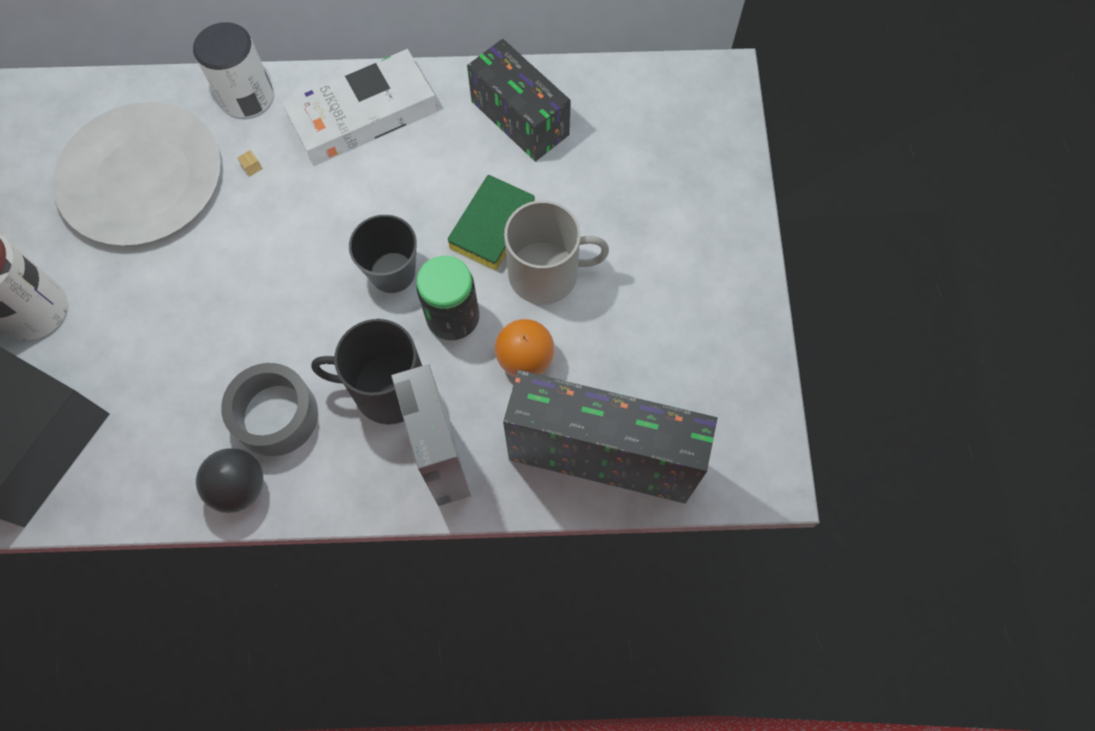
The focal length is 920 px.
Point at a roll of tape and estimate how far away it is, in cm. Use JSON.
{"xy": [254, 385], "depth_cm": 110.3}
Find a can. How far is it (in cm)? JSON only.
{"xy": [233, 69], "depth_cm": 116.7}
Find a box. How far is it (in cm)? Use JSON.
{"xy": [430, 435], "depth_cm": 91.7}
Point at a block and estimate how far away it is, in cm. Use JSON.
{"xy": [250, 163], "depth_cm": 121.2}
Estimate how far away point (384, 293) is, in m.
1.170
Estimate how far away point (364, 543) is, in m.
1.950
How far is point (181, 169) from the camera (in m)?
1.229
